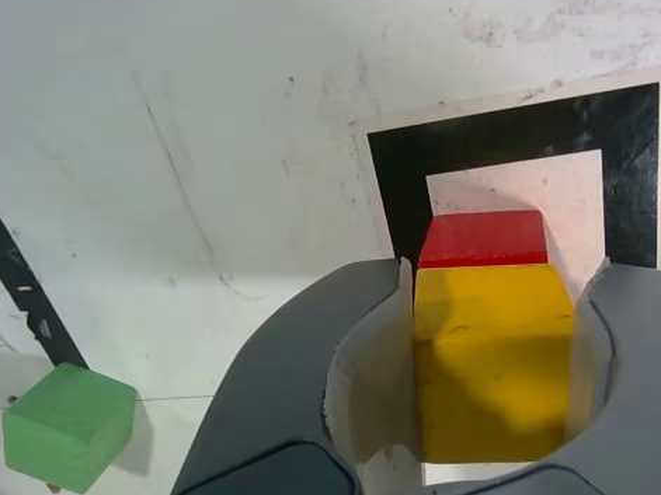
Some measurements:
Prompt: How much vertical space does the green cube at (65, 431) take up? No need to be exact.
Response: ~40 mm

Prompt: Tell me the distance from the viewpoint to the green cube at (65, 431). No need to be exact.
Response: ~251 mm

